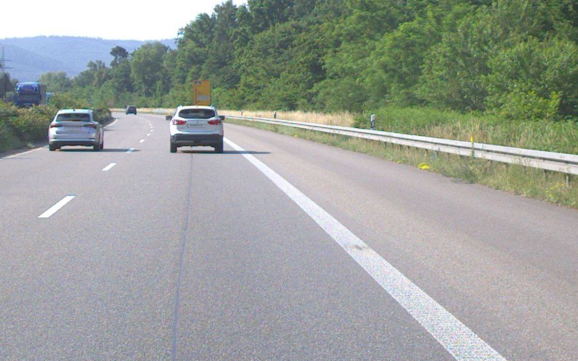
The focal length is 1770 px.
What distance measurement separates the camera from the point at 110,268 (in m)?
16.7

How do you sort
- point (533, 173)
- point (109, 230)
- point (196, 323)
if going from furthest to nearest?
point (533, 173), point (109, 230), point (196, 323)

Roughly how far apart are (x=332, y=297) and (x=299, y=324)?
1747 mm

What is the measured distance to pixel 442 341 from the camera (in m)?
11.7

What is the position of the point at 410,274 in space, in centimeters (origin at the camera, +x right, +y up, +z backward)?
(111, -85, -1630)

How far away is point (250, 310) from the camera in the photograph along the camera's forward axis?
1342 cm

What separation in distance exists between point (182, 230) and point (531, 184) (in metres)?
11.3

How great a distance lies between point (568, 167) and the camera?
30.0 meters

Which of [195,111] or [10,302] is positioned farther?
[195,111]

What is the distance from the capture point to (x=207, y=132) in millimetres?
57683

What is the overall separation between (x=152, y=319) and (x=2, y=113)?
5035 cm

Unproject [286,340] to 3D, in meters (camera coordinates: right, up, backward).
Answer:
(-0.02, -1.04, -11.67)

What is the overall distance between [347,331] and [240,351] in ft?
4.17

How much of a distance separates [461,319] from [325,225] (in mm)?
10002

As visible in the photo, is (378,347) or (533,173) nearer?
(378,347)

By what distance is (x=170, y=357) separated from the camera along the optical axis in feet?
35.7

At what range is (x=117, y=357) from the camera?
1082cm

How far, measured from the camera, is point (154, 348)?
36.8 ft

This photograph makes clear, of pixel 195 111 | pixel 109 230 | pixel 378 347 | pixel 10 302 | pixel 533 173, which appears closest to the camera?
pixel 378 347

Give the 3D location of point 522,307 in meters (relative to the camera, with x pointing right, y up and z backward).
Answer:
(1.79, -0.97, -13.70)

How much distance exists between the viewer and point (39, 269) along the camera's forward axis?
1647 cm

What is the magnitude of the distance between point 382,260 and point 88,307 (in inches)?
191
